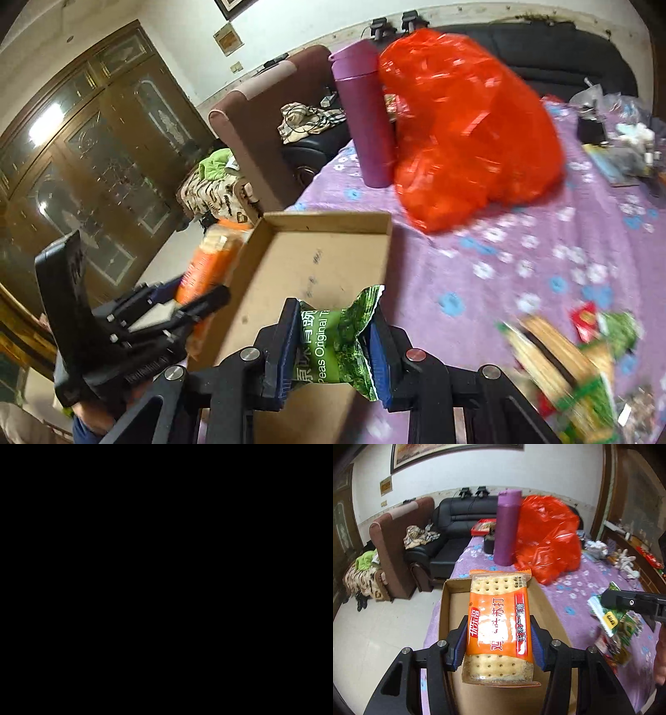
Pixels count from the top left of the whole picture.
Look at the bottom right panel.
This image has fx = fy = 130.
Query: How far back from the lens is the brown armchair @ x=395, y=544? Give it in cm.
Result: About 81.5 cm.
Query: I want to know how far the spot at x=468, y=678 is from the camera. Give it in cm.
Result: About 7.7 cm.
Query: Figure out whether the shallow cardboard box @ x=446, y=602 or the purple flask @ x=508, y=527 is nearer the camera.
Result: The shallow cardboard box.
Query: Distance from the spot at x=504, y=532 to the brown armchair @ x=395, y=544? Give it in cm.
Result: About 107.2 cm.
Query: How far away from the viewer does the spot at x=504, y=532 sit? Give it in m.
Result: About 0.323 m.
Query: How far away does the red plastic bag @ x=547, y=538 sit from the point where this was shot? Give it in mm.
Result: About 312 mm.
